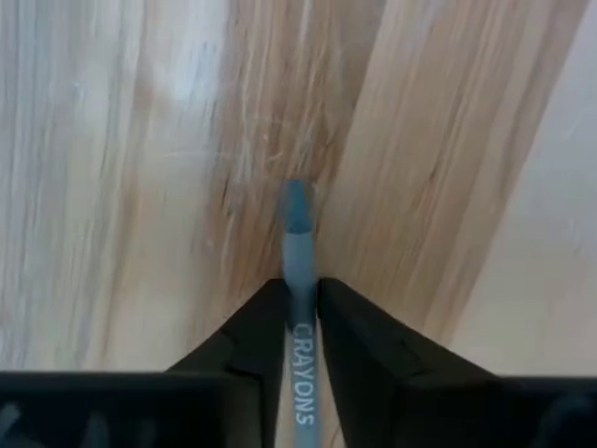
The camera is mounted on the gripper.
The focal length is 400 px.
The z-distance from the camera to the surface at (x=569, y=132) is 99 millimeters.
Straight-line distance, the surface at (x=162, y=147) to the surface at (x=569, y=132): 97 millimeters.
Measured in 3D, the distance from the surface at (x=439, y=299) to the surface at (x=182, y=301) is 68 millimeters.
The distance between the lens and the surface at (x=281, y=247) is 103 millimeters.
In this image, the depth of the surface at (x=182, y=301) is roughly 106 millimeters.
